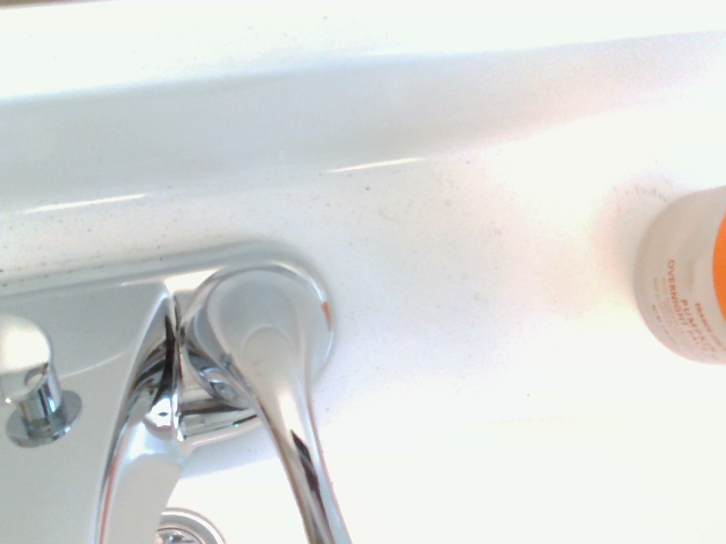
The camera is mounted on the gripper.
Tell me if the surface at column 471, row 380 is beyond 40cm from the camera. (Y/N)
N
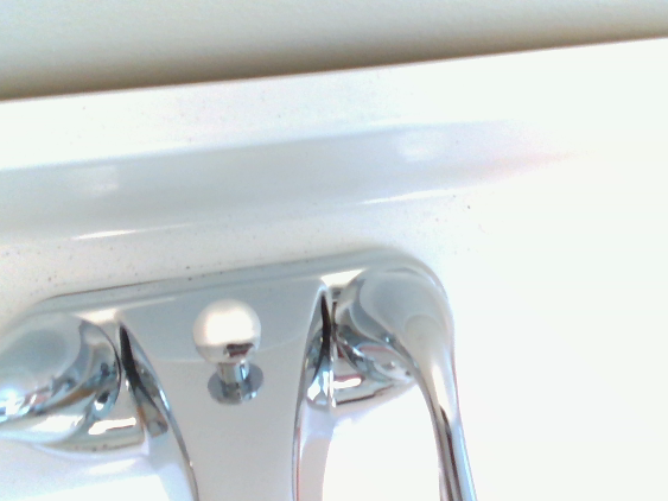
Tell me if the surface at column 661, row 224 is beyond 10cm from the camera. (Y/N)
Y
